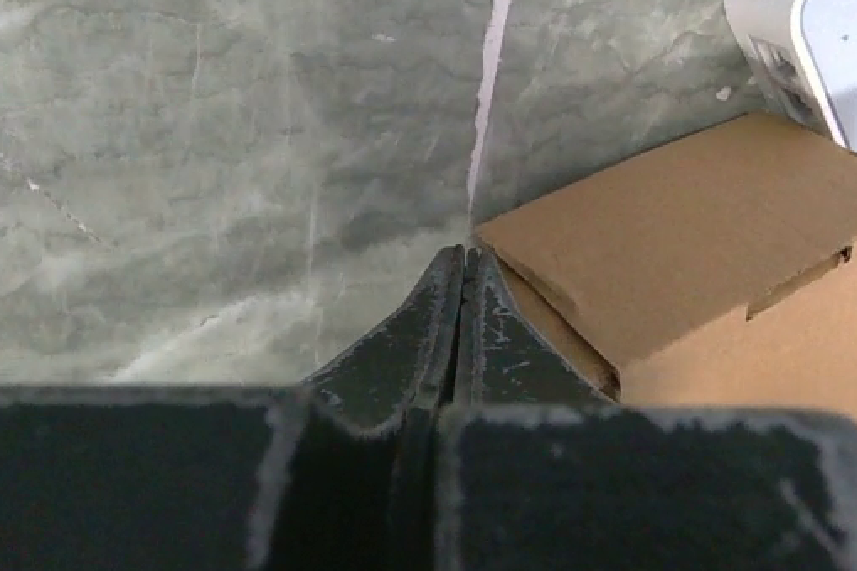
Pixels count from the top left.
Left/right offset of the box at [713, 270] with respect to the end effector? 4.8 centimeters right.
